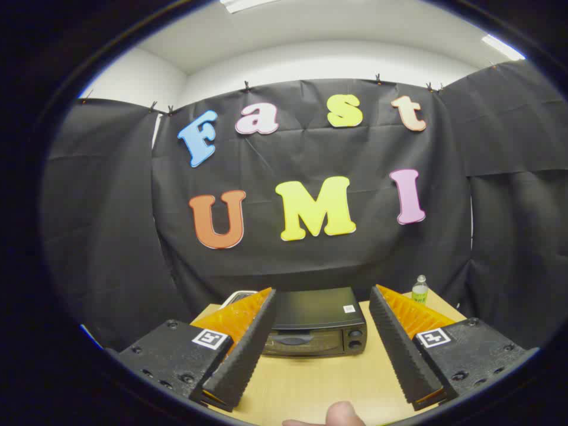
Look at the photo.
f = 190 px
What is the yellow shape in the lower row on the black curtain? It's a large letter M.
What's the extra depth of the bottle seen at x=420, y=290 beyond the spot at pixel x=412, y=316? 16.1 in
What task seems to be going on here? Unclear, perhaps operating the small oven
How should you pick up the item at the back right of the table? Grip it gently around the middle and keep it upright, so it isn't crushed or tipped over.
